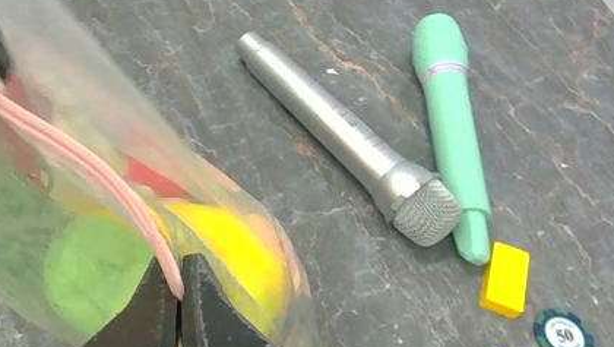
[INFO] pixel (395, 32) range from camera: 62.7 centimetres.
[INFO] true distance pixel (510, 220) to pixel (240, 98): 23.2 centimetres.
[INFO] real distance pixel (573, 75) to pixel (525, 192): 16.3 centimetres.
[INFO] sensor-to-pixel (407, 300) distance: 45.5 centimetres.
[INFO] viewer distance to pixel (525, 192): 53.9 centimetres.
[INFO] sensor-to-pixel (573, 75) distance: 64.0 centimetres.
